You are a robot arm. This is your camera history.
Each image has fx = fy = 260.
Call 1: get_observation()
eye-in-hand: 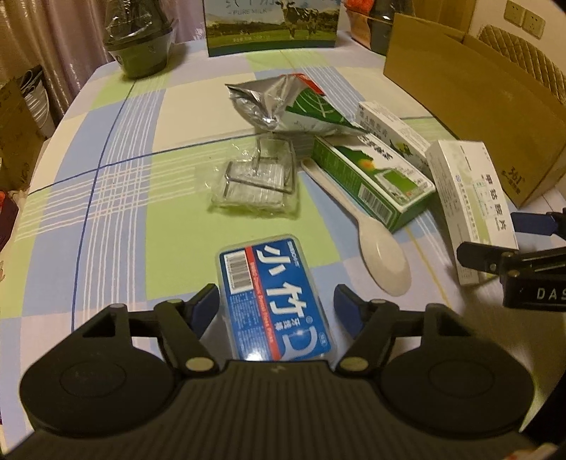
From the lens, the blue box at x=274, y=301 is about 14 centimetres away.
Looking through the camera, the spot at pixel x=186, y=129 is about 29 centimetres away.
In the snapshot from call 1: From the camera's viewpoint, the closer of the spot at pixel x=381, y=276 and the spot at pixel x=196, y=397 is the spot at pixel x=196, y=397.
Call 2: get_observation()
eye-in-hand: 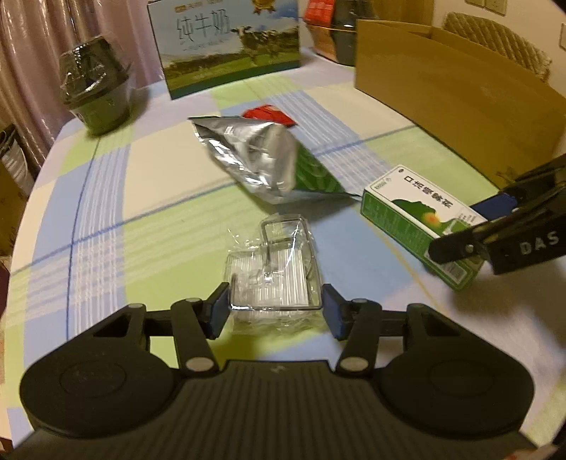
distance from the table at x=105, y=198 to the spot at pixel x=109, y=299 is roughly 14 centimetres
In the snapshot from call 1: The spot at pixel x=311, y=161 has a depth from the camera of 25 centimetres.
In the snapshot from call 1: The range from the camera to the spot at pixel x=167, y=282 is 18 centimetres.
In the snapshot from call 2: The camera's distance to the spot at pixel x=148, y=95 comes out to 46 centimetres.
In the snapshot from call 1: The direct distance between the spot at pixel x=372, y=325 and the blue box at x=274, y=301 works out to 7 centimetres.
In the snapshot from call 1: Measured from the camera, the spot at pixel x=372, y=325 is 8 centimetres away.
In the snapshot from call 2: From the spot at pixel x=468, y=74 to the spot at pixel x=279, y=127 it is 23 centimetres.
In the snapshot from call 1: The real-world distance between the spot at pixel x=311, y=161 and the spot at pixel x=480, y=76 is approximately 25 centimetres.
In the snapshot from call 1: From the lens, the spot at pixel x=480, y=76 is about 22 centimetres away.
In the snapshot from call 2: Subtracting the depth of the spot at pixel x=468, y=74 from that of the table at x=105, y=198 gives 7 centimetres.
